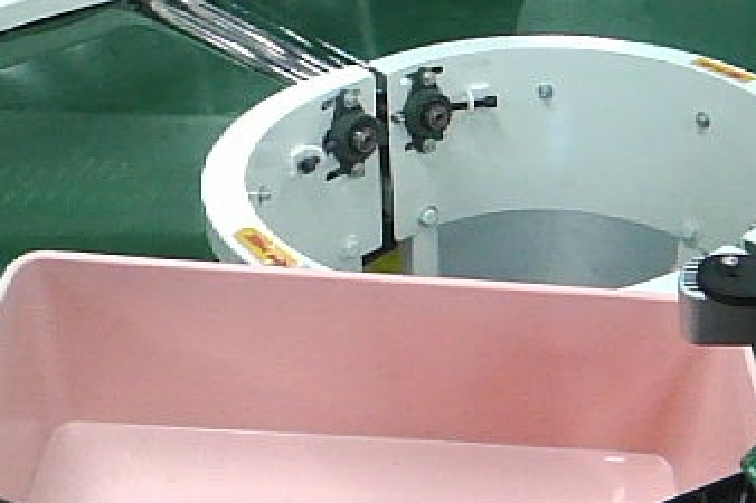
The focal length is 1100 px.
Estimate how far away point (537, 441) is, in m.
0.544
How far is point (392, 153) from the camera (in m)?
1.337
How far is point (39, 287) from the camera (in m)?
0.475
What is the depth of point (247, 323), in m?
0.494
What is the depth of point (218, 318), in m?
0.492
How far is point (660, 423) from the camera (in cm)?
54.1
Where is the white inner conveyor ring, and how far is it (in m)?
(558, 155), 1.403 m
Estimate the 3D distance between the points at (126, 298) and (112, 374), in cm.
4.9
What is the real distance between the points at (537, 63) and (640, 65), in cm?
12.6
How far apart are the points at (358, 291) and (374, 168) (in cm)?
84.7
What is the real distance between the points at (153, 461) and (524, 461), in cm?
17.6
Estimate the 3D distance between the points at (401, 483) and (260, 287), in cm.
11.9
